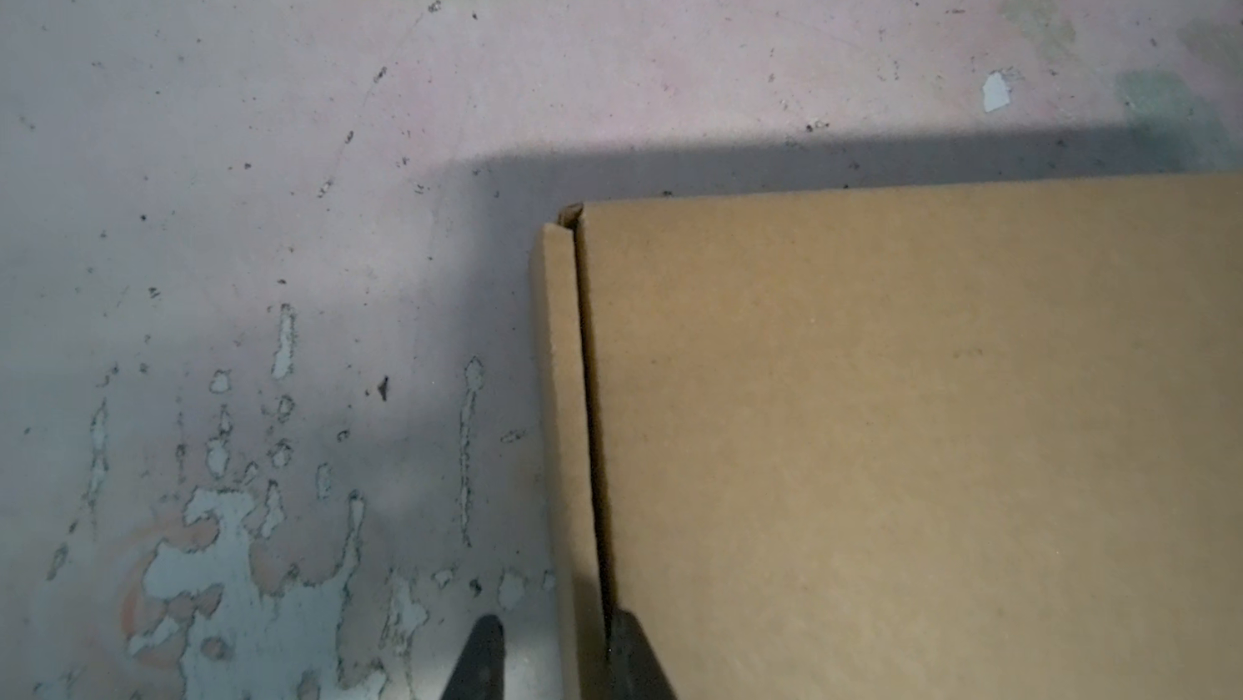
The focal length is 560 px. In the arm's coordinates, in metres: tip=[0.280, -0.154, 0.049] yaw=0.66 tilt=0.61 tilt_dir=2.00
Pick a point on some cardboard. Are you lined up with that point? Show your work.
Cardboard: at (963, 443)
Spot straight below the gripper: (514, 561)
Offset right in the picture ~ 0.087 m
Offset up in the picture ~ 0.029 m
Picture right, in the arm's axes = (cos(yaw), sin(yaw)) = (cos(0.66), sin(0.66)) = (0.790, 0.613)
Picture up, in the arm's axes = (-sin(yaw), cos(yaw)) = (-0.613, 0.790)
Move = offset right * picture right + offset up * picture up = 0.087 * (0.790, 0.613) + 0.029 * (-0.613, 0.790) = (0.051, 0.076) m
Target = tip + move = (0.280, -0.154) + (0.051, 0.076) = (0.331, -0.078) m
Length of the move = sqrt(0.051**2 + 0.076**2) = 0.092 m
Lined up (within 0.02 m)? 0.092 >= 0.02, so no
